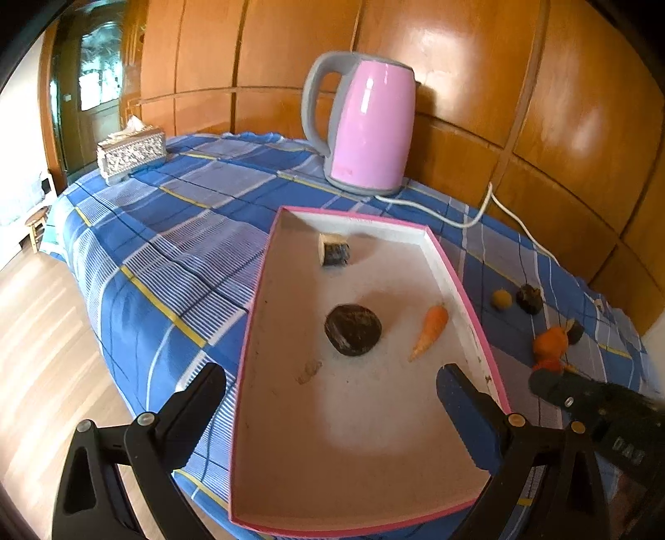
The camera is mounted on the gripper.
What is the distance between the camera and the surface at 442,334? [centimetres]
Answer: Somewhere near 22.1 cm.
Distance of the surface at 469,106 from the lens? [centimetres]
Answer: That's 36.8 cm.
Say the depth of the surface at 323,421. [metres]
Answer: It's roughly 0.154 m from the lens.
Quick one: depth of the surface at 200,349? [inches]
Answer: Its depth is about 7.0 in.
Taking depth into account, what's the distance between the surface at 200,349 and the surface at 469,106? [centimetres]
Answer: Close to 60.7 cm.
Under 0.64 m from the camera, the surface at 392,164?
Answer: yes
